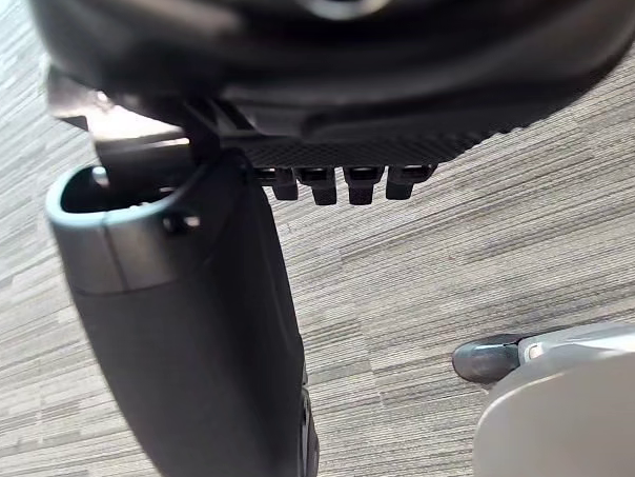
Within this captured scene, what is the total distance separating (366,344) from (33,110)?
1.585 metres

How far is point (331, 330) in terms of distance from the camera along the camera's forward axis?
63.1 centimetres

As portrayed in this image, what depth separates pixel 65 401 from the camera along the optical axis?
0.915 meters

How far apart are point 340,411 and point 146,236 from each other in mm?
652

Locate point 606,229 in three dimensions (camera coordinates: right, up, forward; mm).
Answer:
(458, 15, 485)

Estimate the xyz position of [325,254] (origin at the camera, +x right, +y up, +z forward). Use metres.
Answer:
(0.018, -0.035, 0.663)

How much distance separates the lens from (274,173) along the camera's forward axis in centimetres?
9.2

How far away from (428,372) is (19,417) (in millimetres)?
1249

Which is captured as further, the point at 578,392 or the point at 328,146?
the point at 578,392

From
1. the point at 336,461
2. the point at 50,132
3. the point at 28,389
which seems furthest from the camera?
the point at 50,132

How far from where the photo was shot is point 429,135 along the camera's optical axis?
0.198 feet

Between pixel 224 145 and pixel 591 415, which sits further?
pixel 591 415

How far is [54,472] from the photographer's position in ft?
2.898

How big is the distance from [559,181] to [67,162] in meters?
1.425

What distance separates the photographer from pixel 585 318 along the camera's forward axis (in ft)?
1.559

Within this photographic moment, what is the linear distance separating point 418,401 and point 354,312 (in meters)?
0.191

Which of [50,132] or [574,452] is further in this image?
[50,132]

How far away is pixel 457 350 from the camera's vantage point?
0.526 m

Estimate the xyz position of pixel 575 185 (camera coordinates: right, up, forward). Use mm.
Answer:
(428, 87, 511)

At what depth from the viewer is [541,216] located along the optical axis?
522mm

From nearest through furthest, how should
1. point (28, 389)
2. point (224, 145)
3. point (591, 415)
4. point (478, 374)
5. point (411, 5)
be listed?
point (411, 5) < point (224, 145) < point (591, 415) < point (478, 374) < point (28, 389)

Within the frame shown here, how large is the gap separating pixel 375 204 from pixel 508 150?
0.833ft

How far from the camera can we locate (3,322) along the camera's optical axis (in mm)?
1097
